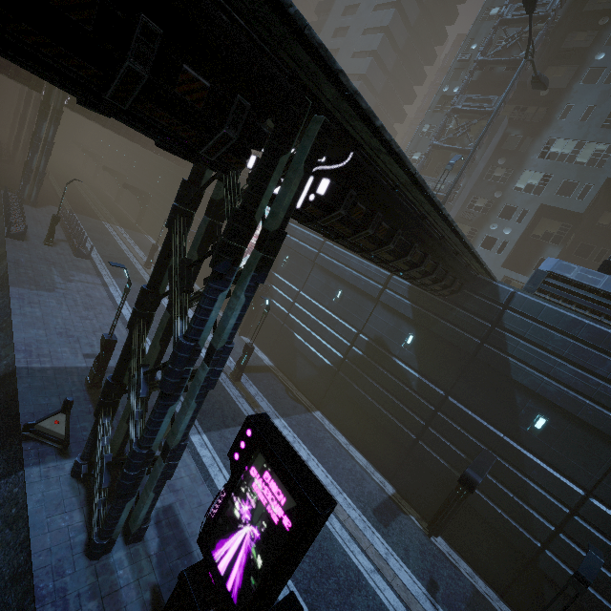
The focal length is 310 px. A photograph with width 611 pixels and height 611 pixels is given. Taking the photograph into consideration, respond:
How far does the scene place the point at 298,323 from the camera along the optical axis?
2242 centimetres

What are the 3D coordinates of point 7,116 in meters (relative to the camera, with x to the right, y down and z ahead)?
(-61.22, -38.69, 62.69)

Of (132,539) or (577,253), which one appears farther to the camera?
(577,253)

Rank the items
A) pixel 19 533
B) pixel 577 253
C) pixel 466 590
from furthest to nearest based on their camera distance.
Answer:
pixel 577 253 > pixel 466 590 > pixel 19 533

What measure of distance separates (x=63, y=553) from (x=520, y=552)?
1666 centimetres

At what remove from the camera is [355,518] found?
13.4 m

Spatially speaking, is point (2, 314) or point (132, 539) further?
point (2, 314)

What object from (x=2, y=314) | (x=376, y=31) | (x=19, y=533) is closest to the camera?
(x=19, y=533)

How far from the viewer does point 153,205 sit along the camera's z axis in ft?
139

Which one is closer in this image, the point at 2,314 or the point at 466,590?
the point at 466,590

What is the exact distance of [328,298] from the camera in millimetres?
21250

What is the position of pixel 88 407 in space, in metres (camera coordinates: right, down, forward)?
(-8.63, 4.04, 12.14)

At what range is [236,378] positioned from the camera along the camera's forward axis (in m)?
18.6

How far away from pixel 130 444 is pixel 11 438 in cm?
606

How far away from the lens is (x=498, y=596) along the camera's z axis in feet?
43.2

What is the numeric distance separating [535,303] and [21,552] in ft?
63.9

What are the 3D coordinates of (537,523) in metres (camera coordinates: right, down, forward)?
(9.54, 8.99, 12.59)

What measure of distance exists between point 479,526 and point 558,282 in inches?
459

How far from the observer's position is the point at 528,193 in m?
26.8

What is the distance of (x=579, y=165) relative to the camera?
81.1 ft

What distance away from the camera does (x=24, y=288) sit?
1733 cm

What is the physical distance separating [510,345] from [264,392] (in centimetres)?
1354

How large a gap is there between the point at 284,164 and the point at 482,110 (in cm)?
3100
